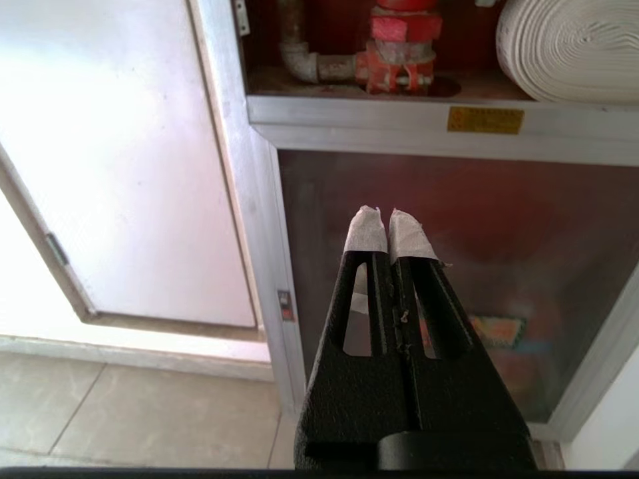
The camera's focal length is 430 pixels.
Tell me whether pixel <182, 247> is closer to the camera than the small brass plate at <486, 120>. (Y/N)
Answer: N
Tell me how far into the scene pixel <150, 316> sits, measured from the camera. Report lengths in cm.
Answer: 131.5 centimetres
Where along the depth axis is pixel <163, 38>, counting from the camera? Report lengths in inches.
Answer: 30.5 inches
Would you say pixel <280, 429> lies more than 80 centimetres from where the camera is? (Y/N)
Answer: Y
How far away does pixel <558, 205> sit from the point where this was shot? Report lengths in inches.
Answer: 23.6 inches
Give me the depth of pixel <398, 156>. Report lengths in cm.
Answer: 59.7 centimetres
